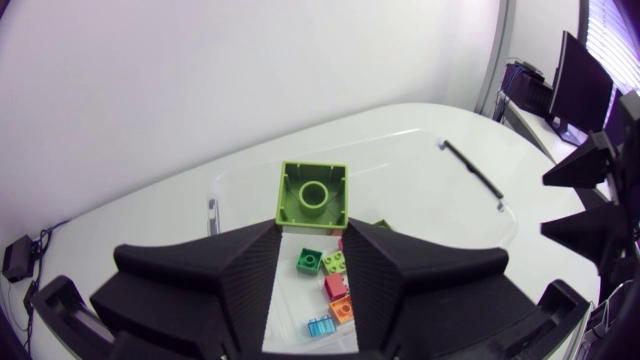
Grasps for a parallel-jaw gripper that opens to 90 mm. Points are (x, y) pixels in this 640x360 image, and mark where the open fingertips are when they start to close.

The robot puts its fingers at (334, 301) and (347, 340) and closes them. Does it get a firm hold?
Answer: No

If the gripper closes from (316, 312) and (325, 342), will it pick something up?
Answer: Yes

